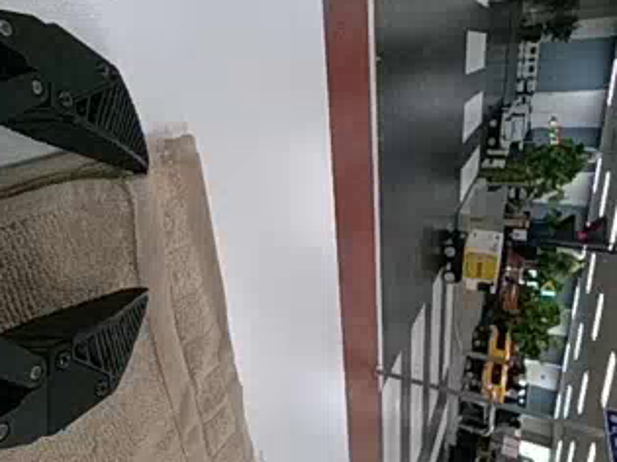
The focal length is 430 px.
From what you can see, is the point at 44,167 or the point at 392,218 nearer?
the point at 44,167

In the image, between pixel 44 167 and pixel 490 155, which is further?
pixel 490 155

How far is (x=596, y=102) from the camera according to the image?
39.872 ft

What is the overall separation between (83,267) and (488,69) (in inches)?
337.19

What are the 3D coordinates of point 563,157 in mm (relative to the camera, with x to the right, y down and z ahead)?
(4944, -1429, 8312)

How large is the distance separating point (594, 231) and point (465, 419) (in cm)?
466.7

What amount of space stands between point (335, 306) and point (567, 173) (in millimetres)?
9181

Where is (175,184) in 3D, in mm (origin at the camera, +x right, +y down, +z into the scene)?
(-71, -25, 224)

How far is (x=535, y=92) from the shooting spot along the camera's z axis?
12.797 metres

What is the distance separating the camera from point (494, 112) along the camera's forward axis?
29.541 ft

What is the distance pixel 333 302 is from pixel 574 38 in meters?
14.939

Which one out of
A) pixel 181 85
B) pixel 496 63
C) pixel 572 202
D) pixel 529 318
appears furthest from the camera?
pixel 572 202

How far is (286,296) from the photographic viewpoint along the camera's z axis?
35.2 cm

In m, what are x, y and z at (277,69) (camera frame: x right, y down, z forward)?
(-0.023, -0.116, 0.303)

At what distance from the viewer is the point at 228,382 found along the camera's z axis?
28.2 centimetres

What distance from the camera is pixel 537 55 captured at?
12520 millimetres

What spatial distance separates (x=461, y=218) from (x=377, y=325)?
3.546m

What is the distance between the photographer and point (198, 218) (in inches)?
9.46

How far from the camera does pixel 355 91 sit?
2569 mm

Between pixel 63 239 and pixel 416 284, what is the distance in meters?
4.517

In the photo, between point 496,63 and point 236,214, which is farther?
point 496,63

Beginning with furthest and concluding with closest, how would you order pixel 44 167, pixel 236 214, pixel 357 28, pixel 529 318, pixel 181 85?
pixel 529 318 > pixel 357 28 > pixel 236 214 > pixel 181 85 > pixel 44 167

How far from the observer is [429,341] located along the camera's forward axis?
17.455 ft
